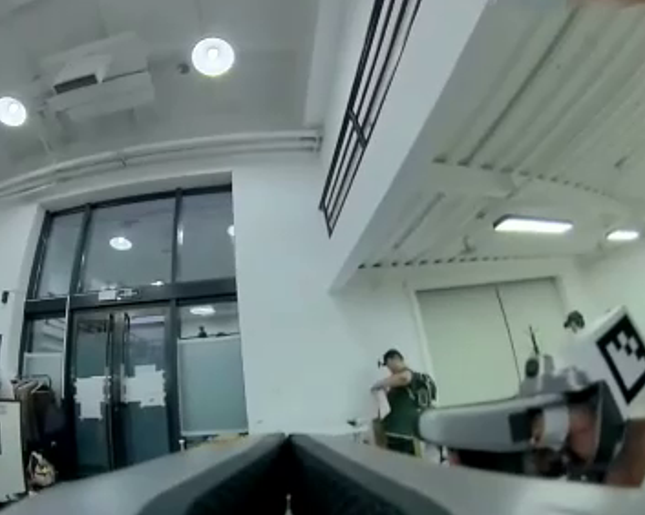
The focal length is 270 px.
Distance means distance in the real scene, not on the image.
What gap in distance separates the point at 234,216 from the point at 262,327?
65.81 inches

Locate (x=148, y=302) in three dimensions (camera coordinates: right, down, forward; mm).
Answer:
(-2362, 569, 3278)

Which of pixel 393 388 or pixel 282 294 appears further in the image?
pixel 282 294

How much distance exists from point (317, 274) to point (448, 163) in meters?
2.14

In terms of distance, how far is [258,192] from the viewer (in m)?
4.08

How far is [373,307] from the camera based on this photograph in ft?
11.79

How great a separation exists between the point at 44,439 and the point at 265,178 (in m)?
4.71

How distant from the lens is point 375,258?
3.56 m

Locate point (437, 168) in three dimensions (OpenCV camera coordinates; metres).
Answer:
(0.844, -0.656, 1.981)

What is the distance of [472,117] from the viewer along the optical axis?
1652mm

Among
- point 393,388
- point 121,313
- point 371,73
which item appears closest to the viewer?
point 371,73

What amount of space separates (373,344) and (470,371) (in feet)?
5.21

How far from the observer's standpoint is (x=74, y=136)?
359.4 cm

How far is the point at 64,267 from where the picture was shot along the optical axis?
10.833 ft

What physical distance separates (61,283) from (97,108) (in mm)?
2759

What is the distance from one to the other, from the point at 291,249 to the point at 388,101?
2397mm

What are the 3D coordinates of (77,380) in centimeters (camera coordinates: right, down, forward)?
(-327.1, 158.9, 260.4)

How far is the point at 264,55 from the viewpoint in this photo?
376.7 centimetres

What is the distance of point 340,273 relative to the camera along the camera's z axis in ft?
10.03

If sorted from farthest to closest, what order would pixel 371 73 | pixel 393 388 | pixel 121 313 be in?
pixel 121 313
pixel 393 388
pixel 371 73

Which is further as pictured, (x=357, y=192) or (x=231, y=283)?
(x=231, y=283)

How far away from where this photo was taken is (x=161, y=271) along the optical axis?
3.58m

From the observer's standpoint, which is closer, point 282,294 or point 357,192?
point 357,192
